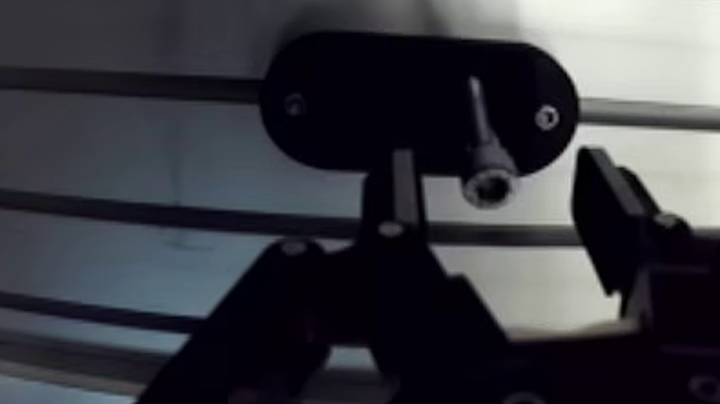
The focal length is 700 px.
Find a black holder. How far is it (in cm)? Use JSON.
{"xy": [420, 101], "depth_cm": 22.0}
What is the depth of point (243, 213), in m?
0.252
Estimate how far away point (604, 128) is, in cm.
23.9
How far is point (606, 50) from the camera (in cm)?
22.9
